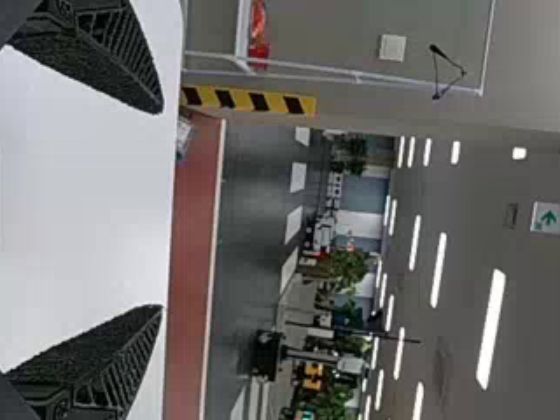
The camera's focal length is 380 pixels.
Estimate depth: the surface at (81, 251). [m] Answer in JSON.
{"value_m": 0.36}
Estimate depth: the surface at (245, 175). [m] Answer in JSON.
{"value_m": 3.86}
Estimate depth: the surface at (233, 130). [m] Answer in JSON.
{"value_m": 3.34}
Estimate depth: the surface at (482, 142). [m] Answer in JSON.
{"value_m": 2.43}
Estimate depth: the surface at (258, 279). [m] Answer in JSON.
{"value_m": 4.92}
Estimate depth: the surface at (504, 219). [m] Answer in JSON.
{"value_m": 3.72}
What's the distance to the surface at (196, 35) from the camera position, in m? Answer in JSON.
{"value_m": 2.05}
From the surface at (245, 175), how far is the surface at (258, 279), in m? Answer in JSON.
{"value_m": 1.62}
